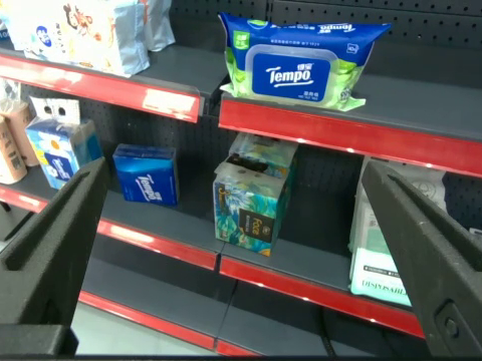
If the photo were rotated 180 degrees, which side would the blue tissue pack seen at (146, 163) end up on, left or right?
right
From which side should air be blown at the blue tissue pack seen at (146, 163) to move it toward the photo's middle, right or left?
left
